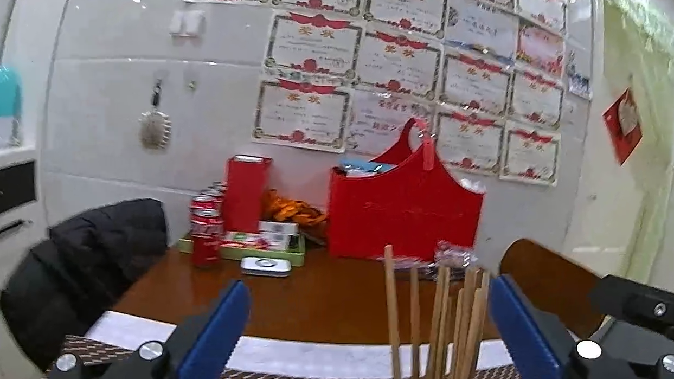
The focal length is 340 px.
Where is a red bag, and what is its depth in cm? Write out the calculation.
Pixel: (415, 206)
Edge pixels: (330, 186), (473, 191)
Apparent span = sqrt((473 - 330)^2 + (191 - 186)^2) = 143 px
Physical span ≈ 37.8 cm
Depth = focal length * physical span / apparent span = 340 * 37.8 / 143 = 89.9 cm
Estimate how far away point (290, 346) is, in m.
0.430
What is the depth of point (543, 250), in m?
0.897
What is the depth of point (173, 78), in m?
0.831
